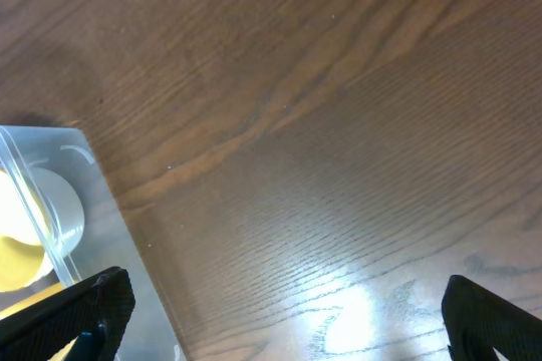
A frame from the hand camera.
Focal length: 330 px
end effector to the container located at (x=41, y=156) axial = 17.7 cm
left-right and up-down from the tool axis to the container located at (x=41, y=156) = 20.1 cm left, 2.3 cm down
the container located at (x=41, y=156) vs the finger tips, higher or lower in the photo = higher
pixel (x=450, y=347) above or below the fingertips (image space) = below
